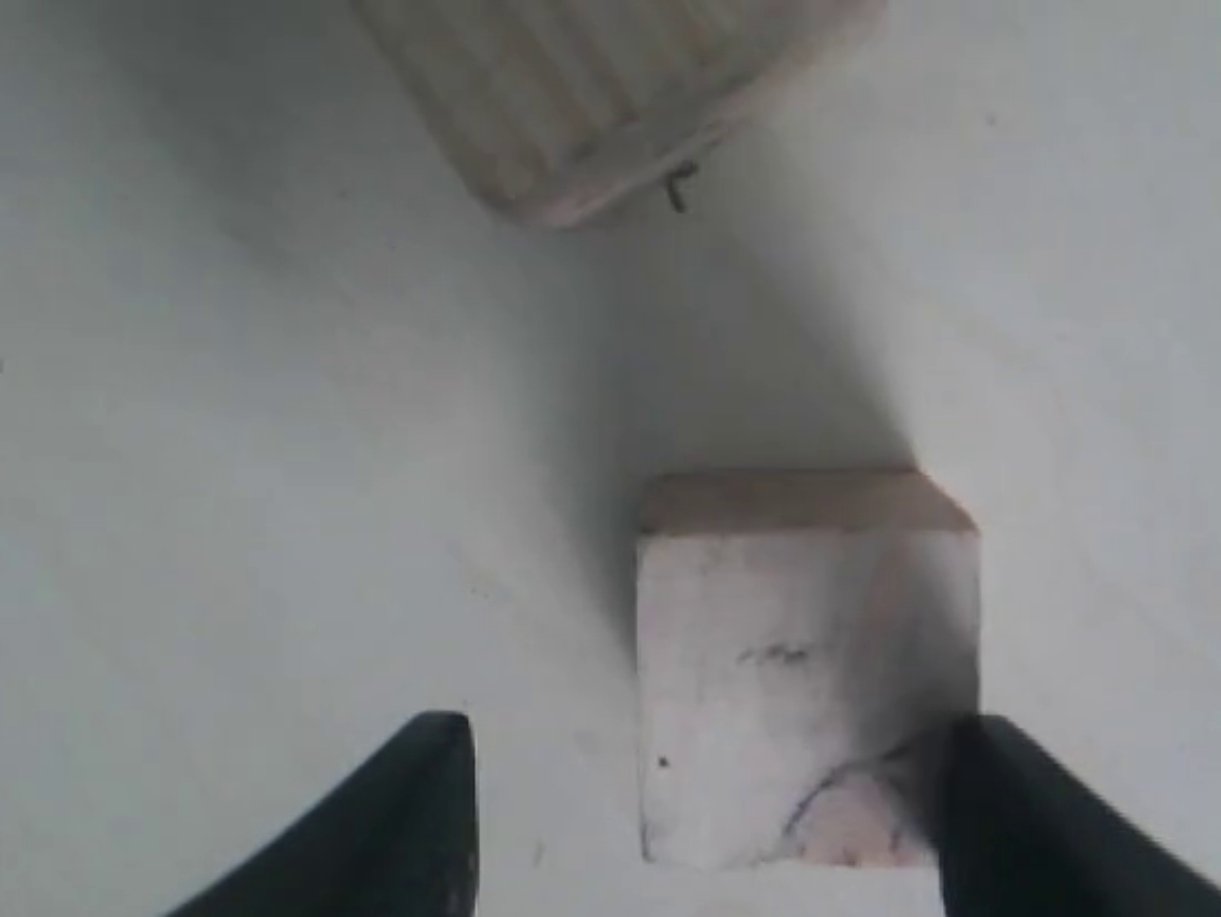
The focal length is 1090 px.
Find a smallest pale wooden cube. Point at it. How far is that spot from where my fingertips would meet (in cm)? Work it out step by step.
Where the fingertips would meet: pixel (702, 779), depth ≈ 12.0 cm
Smallest pale wooden cube: pixel (806, 667), depth ≈ 11.9 cm
Forward = object depth - fingertip depth = 11.9 - 12.0 = -0.1 cm
Right of the fingertips ≈ 1.1 cm
Down from the fingertips ≈ -1.2 cm
Distance = √(forward² + right² + down²) = √((-0.1)² + 1.1² + (-1.2)²) = 1.6 cm
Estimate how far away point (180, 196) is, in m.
0.158
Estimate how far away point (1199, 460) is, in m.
0.153
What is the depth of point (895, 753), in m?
0.120
